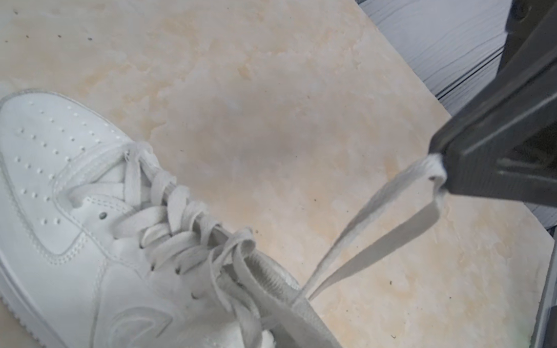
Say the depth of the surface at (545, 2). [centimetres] That's 14.8cm.
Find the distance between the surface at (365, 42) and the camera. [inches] Estimated at 23.3in.
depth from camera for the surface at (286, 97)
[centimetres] The surface at (286, 97) sits about 40.4cm away.
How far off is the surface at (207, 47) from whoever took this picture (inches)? Its depth is about 14.9in.
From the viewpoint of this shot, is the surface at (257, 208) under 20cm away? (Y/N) N
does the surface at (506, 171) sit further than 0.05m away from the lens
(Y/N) Y
